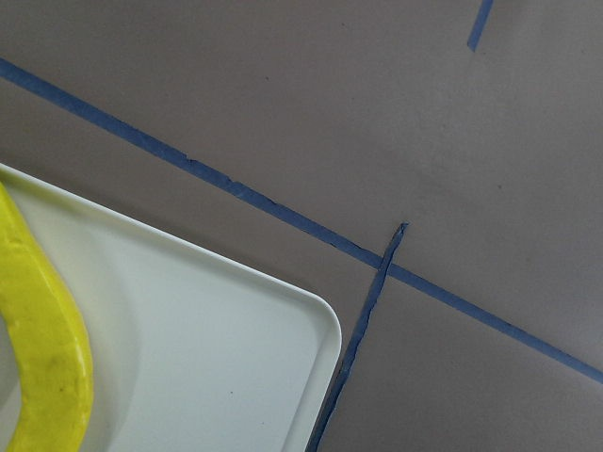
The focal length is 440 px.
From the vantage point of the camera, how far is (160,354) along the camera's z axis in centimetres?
27.6

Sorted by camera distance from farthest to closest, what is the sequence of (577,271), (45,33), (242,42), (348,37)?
(577,271) → (348,37) → (242,42) → (45,33)

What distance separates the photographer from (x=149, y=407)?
27.3cm

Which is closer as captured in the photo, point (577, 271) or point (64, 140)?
point (64, 140)

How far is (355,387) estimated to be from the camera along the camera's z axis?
327 millimetres

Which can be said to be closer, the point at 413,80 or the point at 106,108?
the point at 106,108

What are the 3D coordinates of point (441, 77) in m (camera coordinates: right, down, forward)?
(0.116, -0.126, 0.364)

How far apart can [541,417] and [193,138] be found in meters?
0.383

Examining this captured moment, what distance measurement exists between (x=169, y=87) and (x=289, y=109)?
0.083 metres

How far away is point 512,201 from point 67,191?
1.150 ft

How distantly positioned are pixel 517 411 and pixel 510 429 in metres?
0.017

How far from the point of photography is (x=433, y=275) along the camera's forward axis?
35.6 centimetres

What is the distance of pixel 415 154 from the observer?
0.353 meters

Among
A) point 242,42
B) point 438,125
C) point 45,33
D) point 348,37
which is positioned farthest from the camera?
point 438,125

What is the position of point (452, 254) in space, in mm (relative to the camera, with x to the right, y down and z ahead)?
(125, 22, 363)

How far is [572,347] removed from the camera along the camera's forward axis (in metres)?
0.411

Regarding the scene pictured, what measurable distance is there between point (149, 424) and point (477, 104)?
1.155 feet

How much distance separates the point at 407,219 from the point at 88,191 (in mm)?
229

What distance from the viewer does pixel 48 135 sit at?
0.259 m

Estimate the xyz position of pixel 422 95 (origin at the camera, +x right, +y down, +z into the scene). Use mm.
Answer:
(98, -108, 357)

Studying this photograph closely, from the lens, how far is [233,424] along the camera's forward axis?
29.1 cm

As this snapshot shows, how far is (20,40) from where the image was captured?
25.5 centimetres
